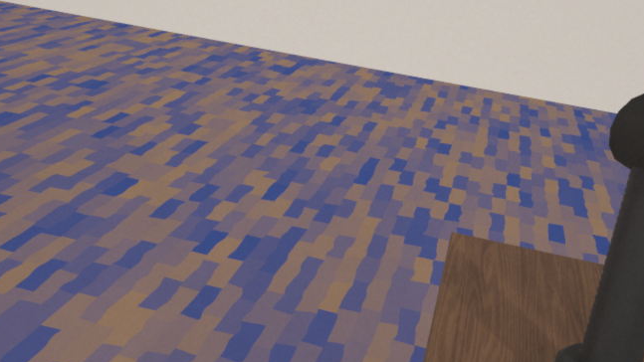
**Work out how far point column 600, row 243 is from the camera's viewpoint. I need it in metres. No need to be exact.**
~2.7 m

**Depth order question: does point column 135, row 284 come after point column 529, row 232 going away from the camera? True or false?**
False

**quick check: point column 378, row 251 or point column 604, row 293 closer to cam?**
Point column 604, row 293

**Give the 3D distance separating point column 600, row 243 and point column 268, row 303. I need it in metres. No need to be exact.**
~1.3 m

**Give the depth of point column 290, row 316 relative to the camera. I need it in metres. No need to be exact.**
~2.0 m

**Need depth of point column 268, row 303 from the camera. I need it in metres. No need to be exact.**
~2.0 m

